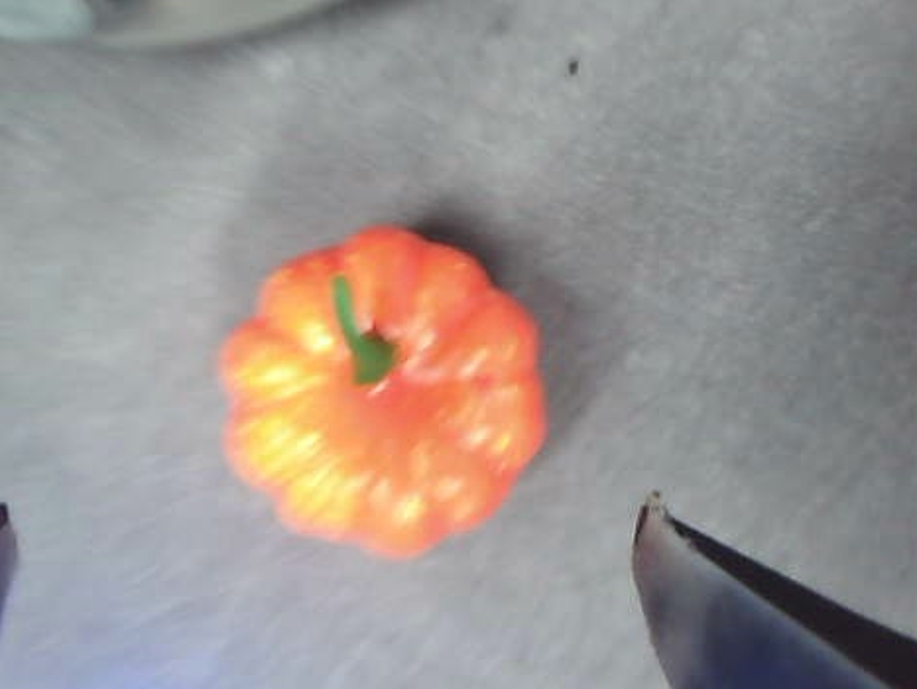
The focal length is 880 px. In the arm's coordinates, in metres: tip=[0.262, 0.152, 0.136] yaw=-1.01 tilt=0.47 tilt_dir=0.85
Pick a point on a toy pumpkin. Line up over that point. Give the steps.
Toy pumpkin: at (382, 390)
Where the gripper would land: (371, 492)
Error right in the picture ≈ 0.002 m
Error up in the picture ≈ 0.025 m
Picture right, in the arm's axes = (cos(yaw), sin(yaw)) = (cos(-1.01), sin(-1.01)) = (0.532, -0.847)
Picture up, in the arm's axes = (-sin(yaw), cos(yaw)) = (0.847, 0.532)
Move = error right * picture right + error up * picture up = 0.002 * (0.532, -0.847) + 0.025 * (0.847, 0.532) = (0.022, 0.012) m
Goal = tip + move = (0.262, 0.152) + (0.022, 0.012) = (0.284, 0.164) m
Length of the move = sqrt(0.022^2 + 0.012^2) = 0.025 m
Already lined up (within 0.02 m)? 0.025 >= 0.02, so no
